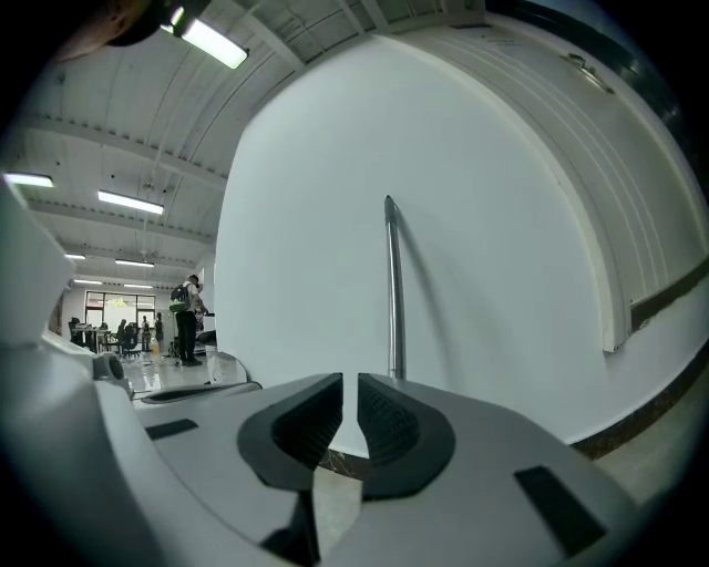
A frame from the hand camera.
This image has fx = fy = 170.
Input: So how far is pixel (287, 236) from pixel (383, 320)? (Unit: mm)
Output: 398 millimetres or so.
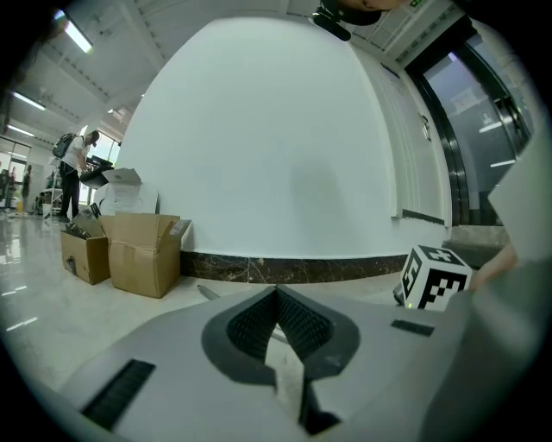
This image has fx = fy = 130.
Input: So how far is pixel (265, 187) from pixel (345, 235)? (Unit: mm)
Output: 355 millimetres or so.
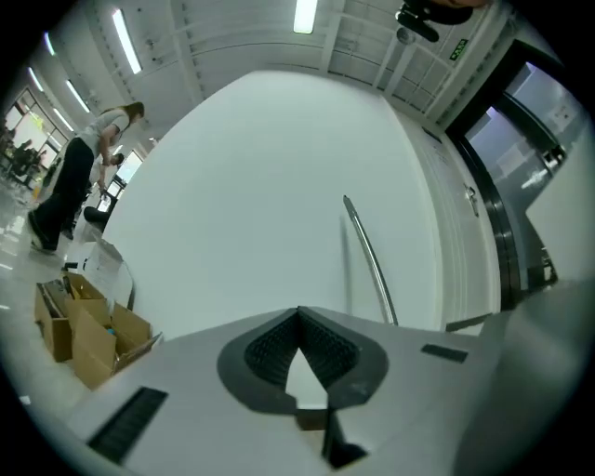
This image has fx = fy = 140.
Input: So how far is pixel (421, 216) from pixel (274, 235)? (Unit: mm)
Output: 614 millimetres or so.
